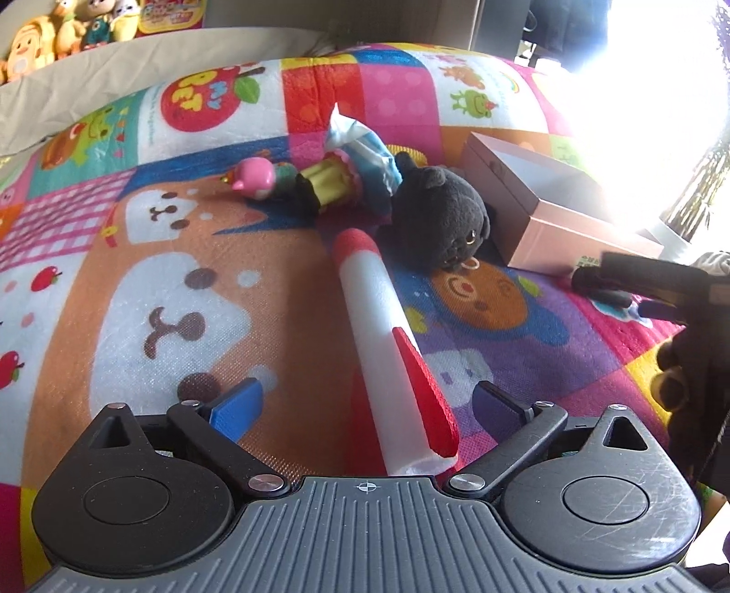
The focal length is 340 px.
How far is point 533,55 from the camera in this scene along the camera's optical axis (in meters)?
2.237

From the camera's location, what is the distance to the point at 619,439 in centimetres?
7.4

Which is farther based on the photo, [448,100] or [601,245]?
[448,100]

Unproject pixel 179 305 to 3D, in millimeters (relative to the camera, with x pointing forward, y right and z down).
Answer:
(186, -114, 3)

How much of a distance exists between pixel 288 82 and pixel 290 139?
0.078 m

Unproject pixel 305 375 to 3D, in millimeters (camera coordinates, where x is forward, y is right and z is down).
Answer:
(169, -31, 38)

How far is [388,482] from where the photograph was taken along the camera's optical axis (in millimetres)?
62

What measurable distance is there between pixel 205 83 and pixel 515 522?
494mm

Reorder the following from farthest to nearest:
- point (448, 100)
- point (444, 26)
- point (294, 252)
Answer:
point (444, 26), point (448, 100), point (294, 252)

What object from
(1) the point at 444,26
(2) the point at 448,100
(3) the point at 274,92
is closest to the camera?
(3) the point at 274,92

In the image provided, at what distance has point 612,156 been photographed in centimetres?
49.3

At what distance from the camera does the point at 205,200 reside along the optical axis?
0.283m

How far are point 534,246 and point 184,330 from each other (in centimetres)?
26.8

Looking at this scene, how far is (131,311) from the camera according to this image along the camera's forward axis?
17.4cm

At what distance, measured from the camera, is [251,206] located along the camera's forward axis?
28.5 cm

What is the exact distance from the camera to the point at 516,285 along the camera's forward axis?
10.38 inches

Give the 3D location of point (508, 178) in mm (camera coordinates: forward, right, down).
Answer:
(281, 131, -113)

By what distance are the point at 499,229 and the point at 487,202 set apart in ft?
0.134

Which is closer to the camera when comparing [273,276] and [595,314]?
[273,276]

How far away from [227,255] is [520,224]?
0.762 ft

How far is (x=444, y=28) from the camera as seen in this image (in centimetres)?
59.9

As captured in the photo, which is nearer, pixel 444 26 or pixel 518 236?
pixel 518 236

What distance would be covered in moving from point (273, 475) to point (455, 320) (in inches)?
6.90
